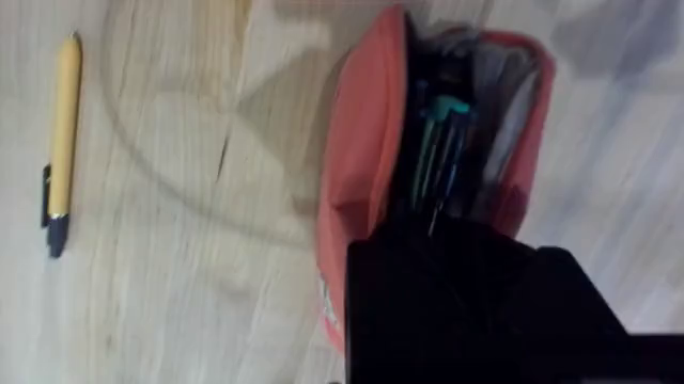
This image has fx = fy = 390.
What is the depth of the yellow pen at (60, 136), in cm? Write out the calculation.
Real span ~ 14.1 cm
Edge pixels: (51, 255), (69, 37)
Span in pixels = sqrt((69 - 51)**2 + (255 - 37)**2) = 219 px
Distance from the camera = focal length * real span / span in pixels = 390 * 14.1 / 219 = 25.1 cm
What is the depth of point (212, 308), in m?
0.291
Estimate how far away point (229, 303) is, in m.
0.291
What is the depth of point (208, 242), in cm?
27.2
